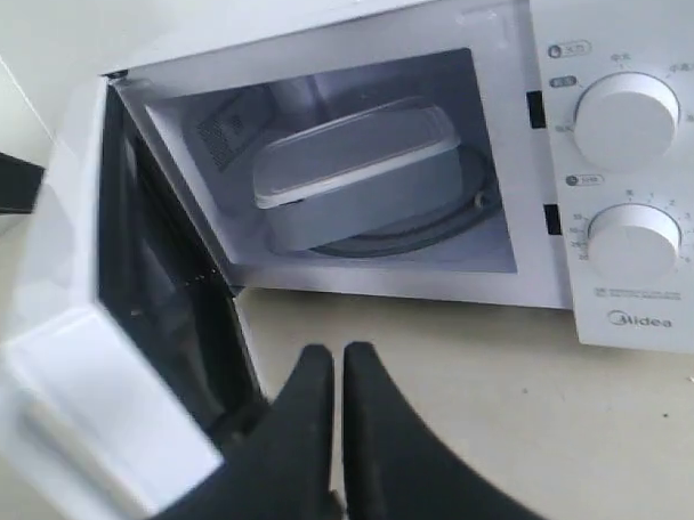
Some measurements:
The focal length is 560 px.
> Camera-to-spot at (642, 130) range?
around 26.5 centimeters
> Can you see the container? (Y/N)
Y
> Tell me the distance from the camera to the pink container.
not visible
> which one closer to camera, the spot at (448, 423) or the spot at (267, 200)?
the spot at (448, 423)
